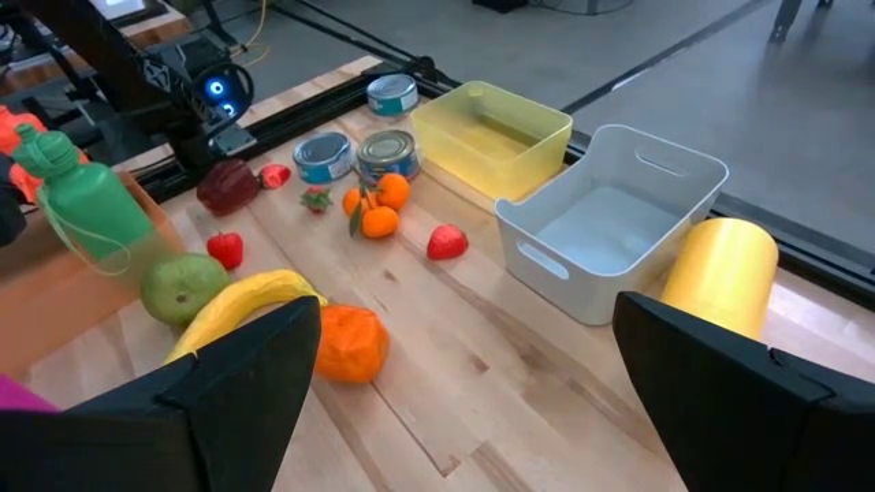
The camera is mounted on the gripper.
Which way must the yellow bottle at pixel (721,278) move to reach the orange fruit at pixel (393,186), left or right?

Left.

Which way must the white-looking bin at pixel (594,233) move to be centred horizontally in the photo, right or left?

Left.

Say the robot moves its gripper 20 inches forward in the direction it's pointing. Would the fingertips end up past where they'd be level with the yellow bottle at pixel (721,278)? Return a boolean.

True

Assuming the orange fruit at pixel (393,186) stays put, should the yellow bottle at pixel (721,278) be carried down or up in the picture to reach it?

Up.

